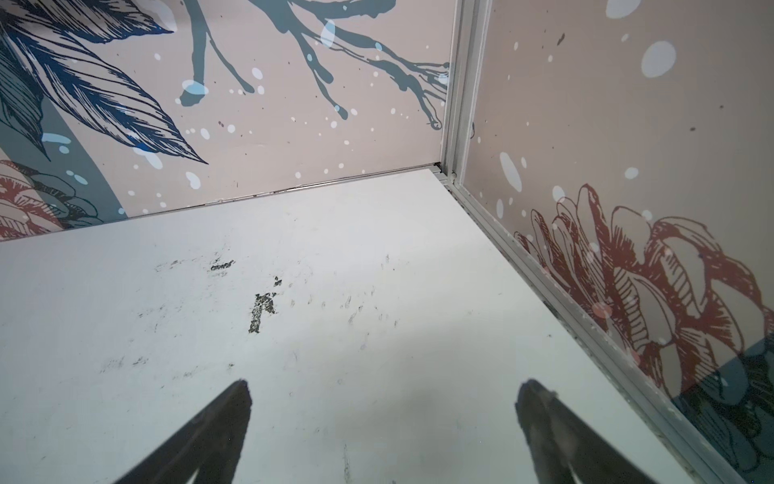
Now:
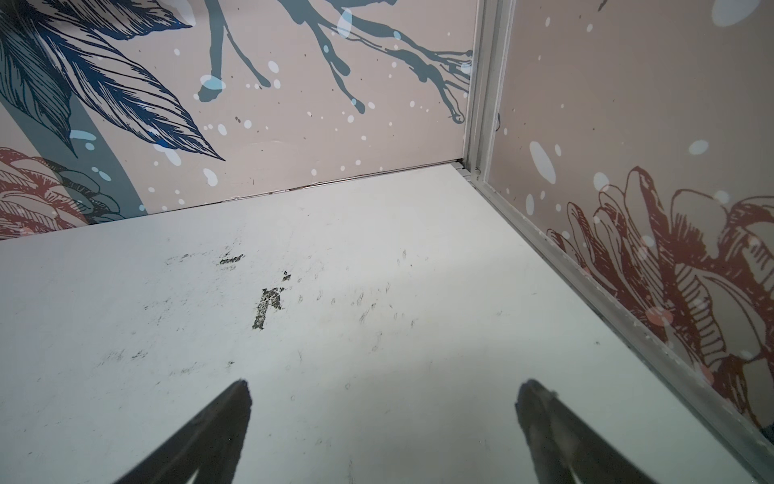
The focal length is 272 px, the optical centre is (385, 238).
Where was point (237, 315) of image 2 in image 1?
[232, 320]
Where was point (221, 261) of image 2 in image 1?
[212, 268]
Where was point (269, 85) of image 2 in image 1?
[252, 91]
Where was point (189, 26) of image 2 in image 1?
[170, 31]
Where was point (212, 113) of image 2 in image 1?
[194, 118]
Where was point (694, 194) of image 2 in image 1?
[628, 211]
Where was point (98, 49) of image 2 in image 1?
[73, 52]
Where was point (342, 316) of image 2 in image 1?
[332, 318]
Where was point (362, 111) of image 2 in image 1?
[345, 117]
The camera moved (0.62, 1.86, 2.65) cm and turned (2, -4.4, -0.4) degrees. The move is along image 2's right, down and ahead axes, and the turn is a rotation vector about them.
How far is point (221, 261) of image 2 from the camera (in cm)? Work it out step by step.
Same point in image 1: (212, 268)
Lens distortion: small
Without the rotation = (212, 268) rotated by (-2, 4.4, 0.4) degrees = (239, 275)
Disparity in x = 239 − 221 = 18 px
Pixels from centre = 239 − 385 = -146 px
Depth = (focal length × move right − pixels from centre × move ahead) ÷ disparity = (272 × 0.62 − (-146) × 2.65) ÷ 18 = (168.64 − (-386.9)) ÷ 18 = 555.54 ÷ 18 = 30.9 cm
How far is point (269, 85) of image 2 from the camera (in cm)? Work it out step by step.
Same point in image 1: (252, 91)
Lens distortion: small, but non-square pixels can throw off triangulation
Depth by eye ≈ 39.8 cm
